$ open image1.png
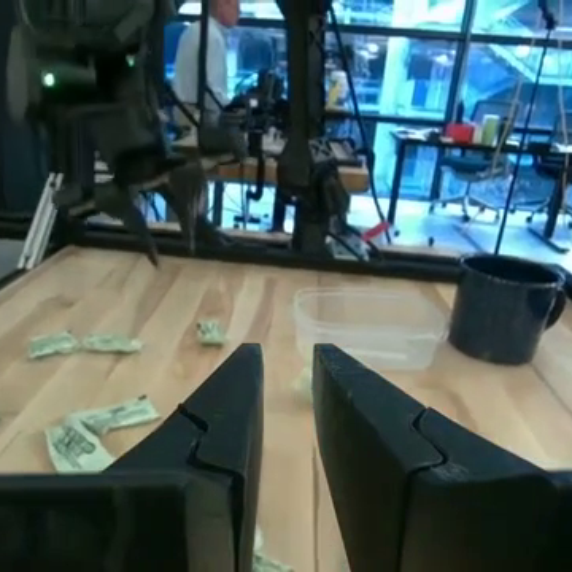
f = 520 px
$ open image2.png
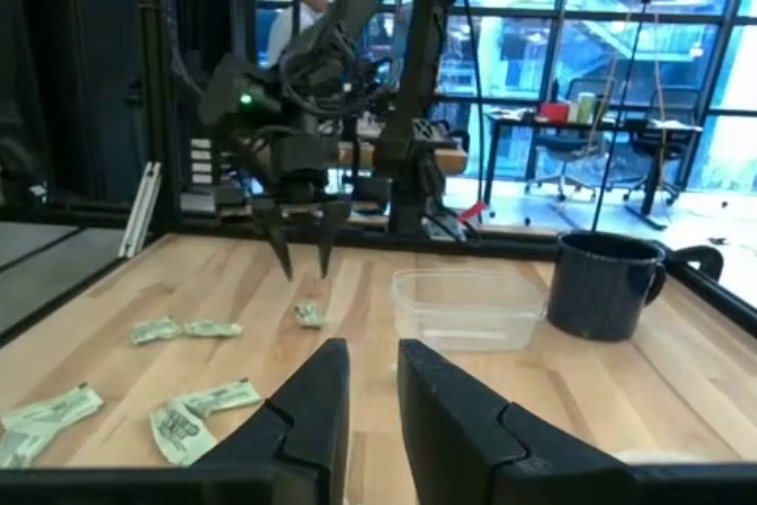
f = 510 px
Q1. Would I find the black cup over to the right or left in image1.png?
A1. Right

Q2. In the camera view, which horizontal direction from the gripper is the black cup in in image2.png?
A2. Right

